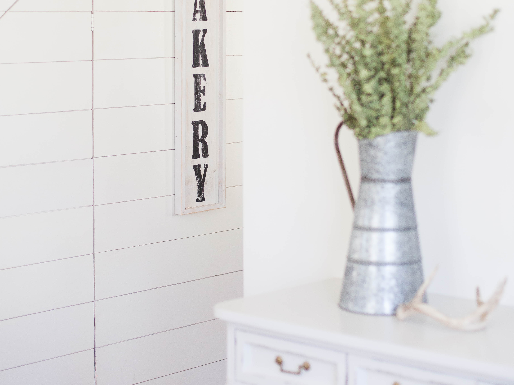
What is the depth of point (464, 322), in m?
1.82
